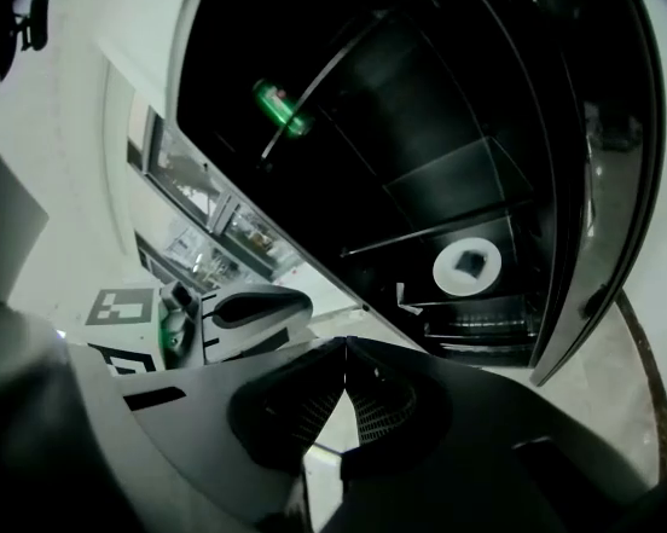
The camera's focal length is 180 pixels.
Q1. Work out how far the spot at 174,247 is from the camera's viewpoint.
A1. The camera is 167.7 cm from the spot at 174,247.

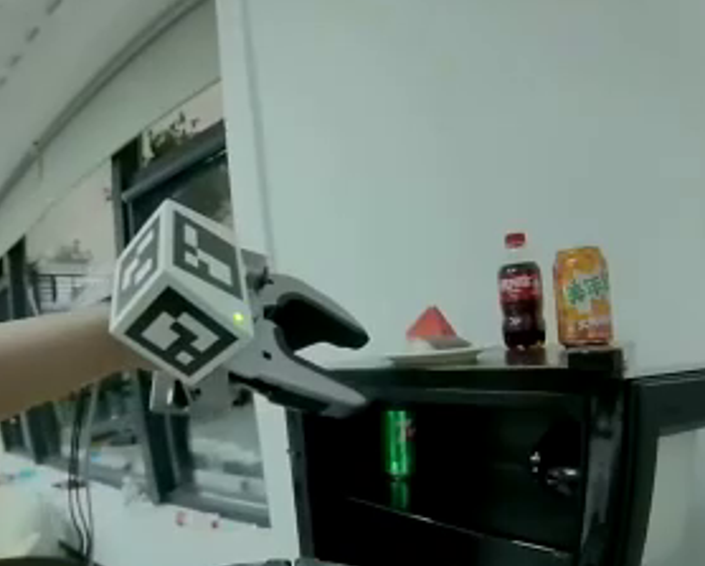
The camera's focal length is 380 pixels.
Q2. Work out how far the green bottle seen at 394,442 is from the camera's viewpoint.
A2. The camera is 50.7 cm from the green bottle seen at 394,442.

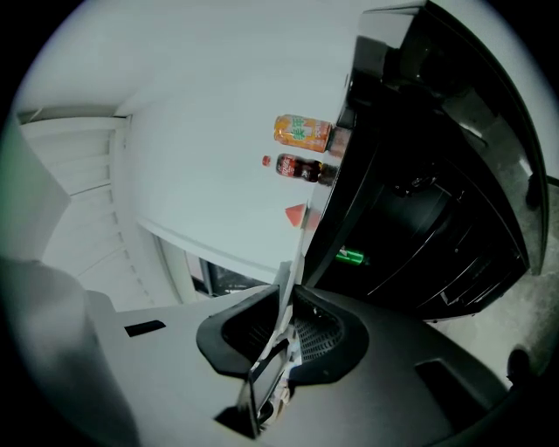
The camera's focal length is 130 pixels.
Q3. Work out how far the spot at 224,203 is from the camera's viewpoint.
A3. The camera is 52.6 cm from the spot at 224,203.

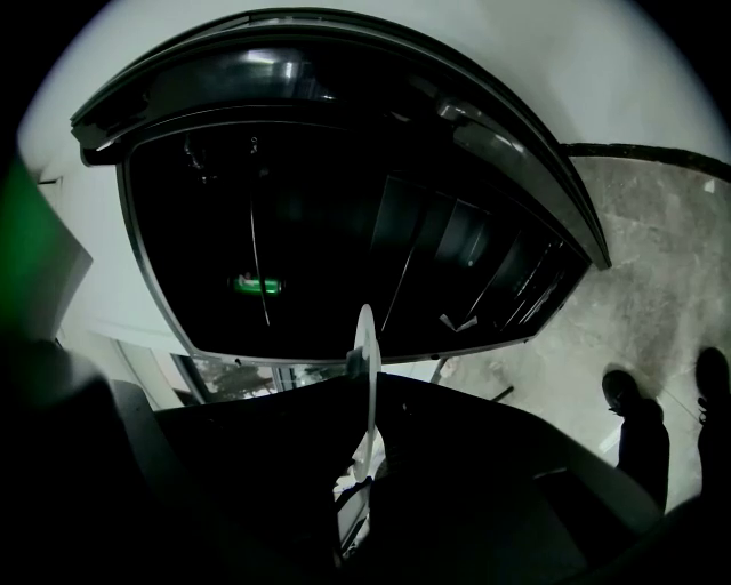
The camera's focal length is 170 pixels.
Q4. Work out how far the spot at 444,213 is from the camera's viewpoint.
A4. The camera is 44.6 cm from the spot at 444,213.

